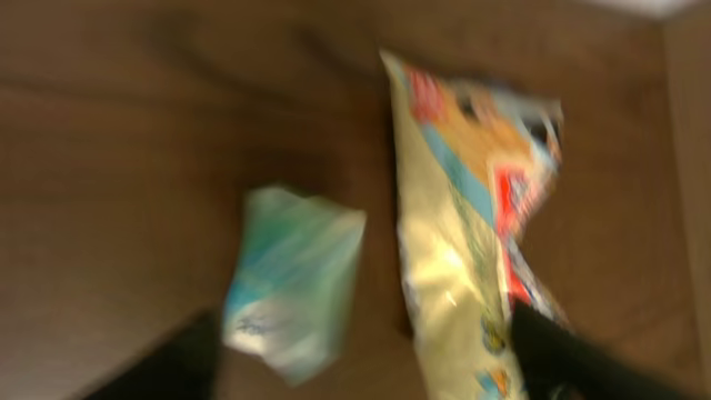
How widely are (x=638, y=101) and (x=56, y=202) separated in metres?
0.458

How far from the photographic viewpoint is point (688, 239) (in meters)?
0.361

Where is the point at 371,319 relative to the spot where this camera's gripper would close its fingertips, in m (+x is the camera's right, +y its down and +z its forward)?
(0.012, 0.038, 0.123)

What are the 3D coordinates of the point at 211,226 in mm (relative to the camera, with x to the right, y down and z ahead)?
(-72, 14, 184)

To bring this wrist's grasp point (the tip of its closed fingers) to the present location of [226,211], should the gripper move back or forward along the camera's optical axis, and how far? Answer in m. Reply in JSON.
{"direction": "forward", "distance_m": 0.093}

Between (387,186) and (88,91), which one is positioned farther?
(387,186)

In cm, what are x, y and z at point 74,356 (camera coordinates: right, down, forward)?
(-12.3, 7.0, 15.9)

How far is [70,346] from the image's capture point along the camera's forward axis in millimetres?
158

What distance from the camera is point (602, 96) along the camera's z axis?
32.2 cm

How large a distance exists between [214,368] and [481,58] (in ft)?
0.868

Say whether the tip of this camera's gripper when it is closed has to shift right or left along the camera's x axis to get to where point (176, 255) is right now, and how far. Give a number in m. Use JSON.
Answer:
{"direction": "left", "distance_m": 0.087}

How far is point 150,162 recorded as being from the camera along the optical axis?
0.175m

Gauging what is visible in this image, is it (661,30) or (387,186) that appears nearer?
(387,186)

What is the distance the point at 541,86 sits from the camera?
0.290m

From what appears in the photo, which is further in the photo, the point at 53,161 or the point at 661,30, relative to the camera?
the point at 661,30

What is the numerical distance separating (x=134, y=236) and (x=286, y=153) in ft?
0.280

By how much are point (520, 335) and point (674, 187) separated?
15.76 inches

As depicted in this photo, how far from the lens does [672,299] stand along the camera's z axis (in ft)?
1.130

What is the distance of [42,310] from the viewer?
155 millimetres

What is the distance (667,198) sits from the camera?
1.156 ft

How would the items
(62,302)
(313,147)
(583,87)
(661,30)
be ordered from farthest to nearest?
(661,30) > (583,87) > (313,147) > (62,302)

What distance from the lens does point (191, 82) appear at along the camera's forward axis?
7.28 inches

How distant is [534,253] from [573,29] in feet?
0.659

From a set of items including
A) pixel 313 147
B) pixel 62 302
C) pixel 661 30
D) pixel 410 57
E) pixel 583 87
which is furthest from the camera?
pixel 661 30

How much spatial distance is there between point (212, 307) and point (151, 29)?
0.471 feet

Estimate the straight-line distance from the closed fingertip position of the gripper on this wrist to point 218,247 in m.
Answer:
0.114

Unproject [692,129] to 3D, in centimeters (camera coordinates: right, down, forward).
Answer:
(33.8, -6.9, 35.5)
